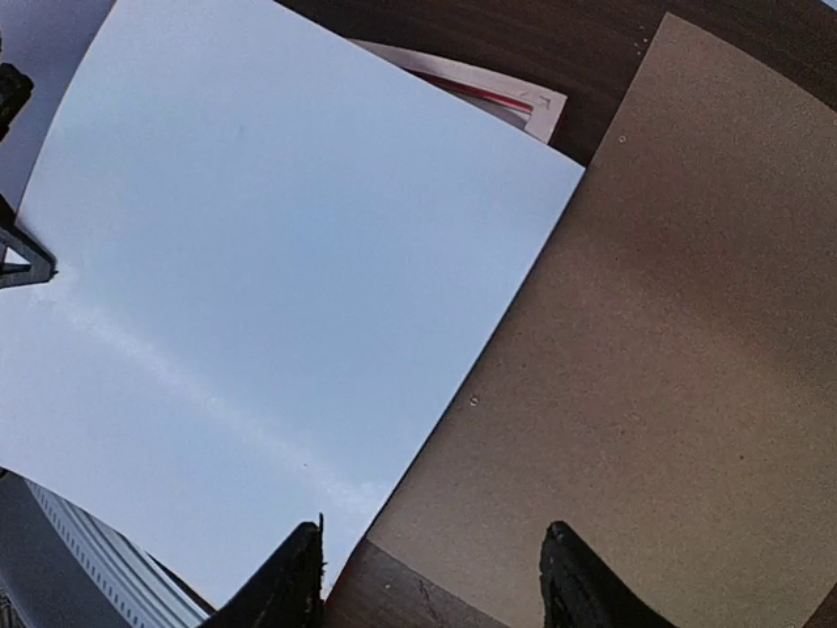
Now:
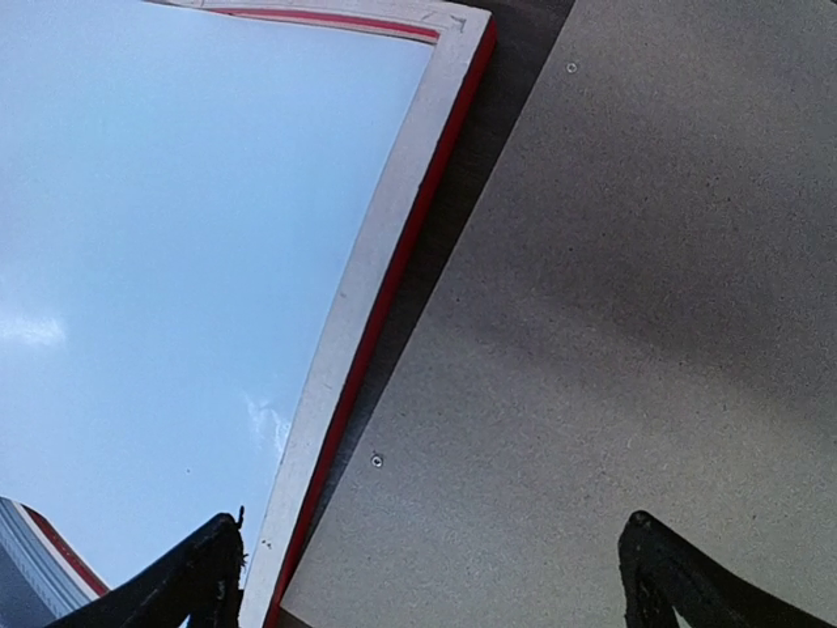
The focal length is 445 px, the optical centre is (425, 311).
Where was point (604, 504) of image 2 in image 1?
[636, 435]
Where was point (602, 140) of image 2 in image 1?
[637, 187]
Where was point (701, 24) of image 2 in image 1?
[706, 108]
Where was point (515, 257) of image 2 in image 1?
[579, 260]
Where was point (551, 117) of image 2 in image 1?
[604, 170]
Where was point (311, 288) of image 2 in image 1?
[434, 275]
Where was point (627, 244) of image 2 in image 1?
[651, 255]
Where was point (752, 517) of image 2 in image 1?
[742, 453]
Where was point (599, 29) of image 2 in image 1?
[638, 111]
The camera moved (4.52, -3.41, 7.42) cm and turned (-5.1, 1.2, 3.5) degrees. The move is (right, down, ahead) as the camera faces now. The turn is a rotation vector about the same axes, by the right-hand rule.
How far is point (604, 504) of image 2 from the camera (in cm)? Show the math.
Match in image 1: (636, 435)
Lens distortion: too large to triangulate
Estimated depth: about 15.4 cm
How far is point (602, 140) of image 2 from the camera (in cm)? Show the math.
Match in image 1: (637, 187)
Lens distortion: too large to triangulate
Estimated depth: about 15.0 cm
